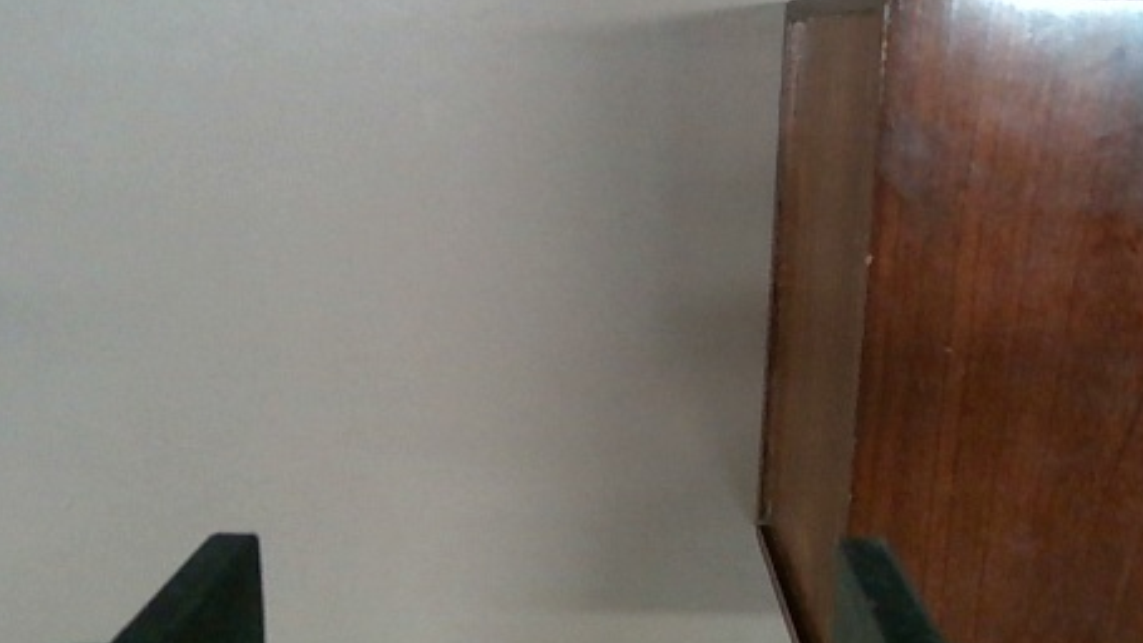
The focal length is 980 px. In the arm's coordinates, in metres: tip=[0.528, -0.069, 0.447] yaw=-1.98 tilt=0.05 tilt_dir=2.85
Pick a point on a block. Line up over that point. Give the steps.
Block: at (1088, 312)
Going straight down, the gripper lands at: (588, 219)
Offset right in the picture ≈ 0.212 m
Offset up in the picture ≈ -0.014 m
Picture right, in the arm's axes = (cos(yaw), sin(yaw)) = (cos(-1.98), sin(-1.98)) = (-0.398, -0.917)
Picture up, in the arm's axes = (-sin(yaw), cos(yaw)) = (0.917, -0.398)
Move = offset right × picture right + offset up × picture up = 0.212 × (-0.398, -0.917) + (-0.014) × (0.917, -0.398) = (-0.097, -0.189) m
Goal = tip + move = (0.528, -0.069) + (-0.097, -0.189) = (0.431, -0.258) m
Distance to move = √((-0.097)² + (-0.189)²) = 0.212 m
Already lined up (within 0.02 m)? 0.212 ≥ 0.02, so no
